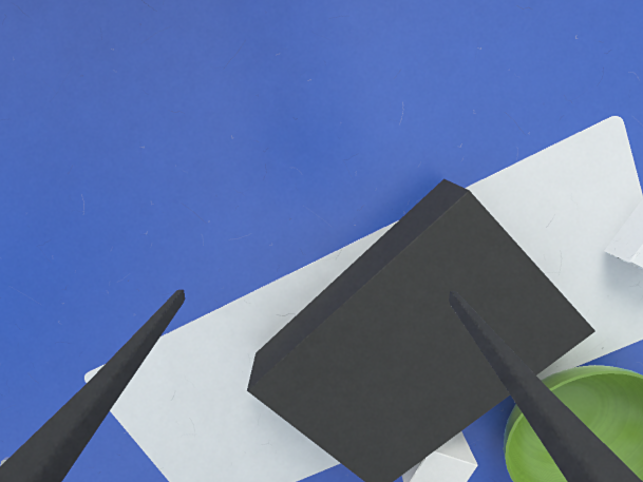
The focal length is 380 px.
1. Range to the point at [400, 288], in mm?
297 mm.
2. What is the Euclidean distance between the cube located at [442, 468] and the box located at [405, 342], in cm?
14.7 cm.
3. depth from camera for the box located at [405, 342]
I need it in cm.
31.1 cm.
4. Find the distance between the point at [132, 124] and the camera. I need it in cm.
30.9 cm.
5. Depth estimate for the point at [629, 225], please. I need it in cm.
33.8 cm.
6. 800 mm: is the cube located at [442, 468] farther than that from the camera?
No.
